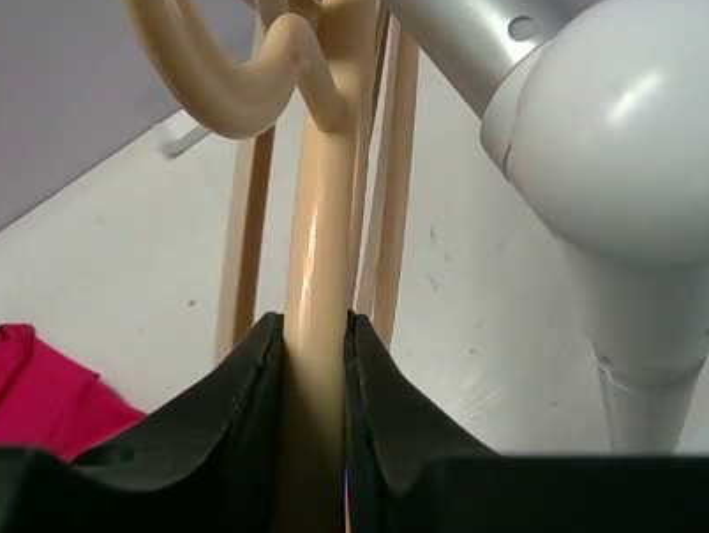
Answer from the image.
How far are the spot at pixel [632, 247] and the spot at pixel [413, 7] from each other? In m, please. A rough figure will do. I get 0.05 metres.
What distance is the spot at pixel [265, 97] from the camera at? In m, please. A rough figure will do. About 0.10 metres.
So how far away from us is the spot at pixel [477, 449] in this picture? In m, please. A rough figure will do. I'd say 0.08 metres.
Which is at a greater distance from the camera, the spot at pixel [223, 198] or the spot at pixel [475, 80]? The spot at pixel [223, 198] lies farther out.
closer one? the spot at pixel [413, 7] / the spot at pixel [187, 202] That's the spot at pixel [413, 7].
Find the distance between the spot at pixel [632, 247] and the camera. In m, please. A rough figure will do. 0.06 metres, roughly.
